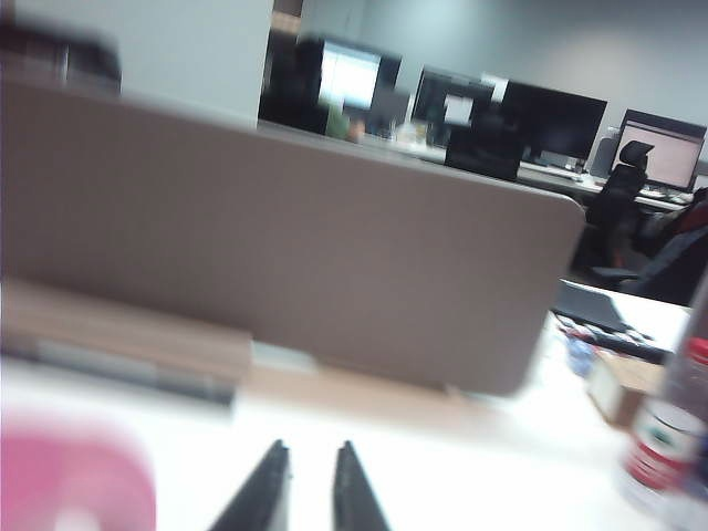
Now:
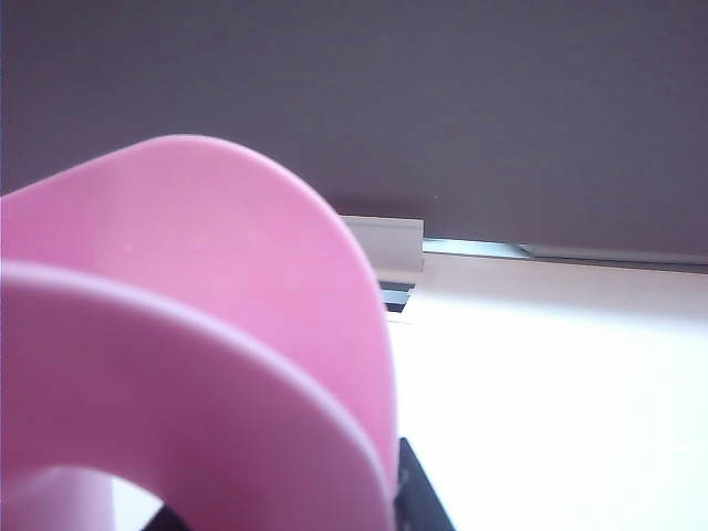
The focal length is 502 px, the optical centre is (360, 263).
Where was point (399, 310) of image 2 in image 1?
[227, 403]
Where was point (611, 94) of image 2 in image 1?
[375, 282]
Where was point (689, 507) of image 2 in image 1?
out of view
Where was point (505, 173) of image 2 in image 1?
[310, 312]
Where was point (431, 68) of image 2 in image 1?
[273, 242]
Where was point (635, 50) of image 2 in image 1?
[390, 262]
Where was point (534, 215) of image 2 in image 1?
[325, 339]
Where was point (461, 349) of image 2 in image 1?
[264, 437]
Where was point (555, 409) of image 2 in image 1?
[309, 481]
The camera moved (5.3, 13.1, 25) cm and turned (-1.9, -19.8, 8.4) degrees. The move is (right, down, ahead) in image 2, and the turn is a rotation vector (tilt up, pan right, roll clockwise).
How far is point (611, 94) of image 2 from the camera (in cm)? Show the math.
In image 1: (375, 282)
Lens distortion: small
With the camera's turn undone = (375, 282) rotated by (1.9, 19.8, -8.4) degrees = (559, 250)
Shift in y = 250 − 94 = 156 px
Pixels from centre = 250 − 263 = -13 px
Depth = (focal length × move down − pixels from centre × move ahead) / shift = (502 × 13.1 − (-13) × 25) / 156 = (6576.2 − (-325)) / 156 = 6901.2 / 156 = 44.2 cm
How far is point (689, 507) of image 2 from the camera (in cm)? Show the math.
In image 1: out of view, so can't triangulate
Depth ≈ 25.7 cm
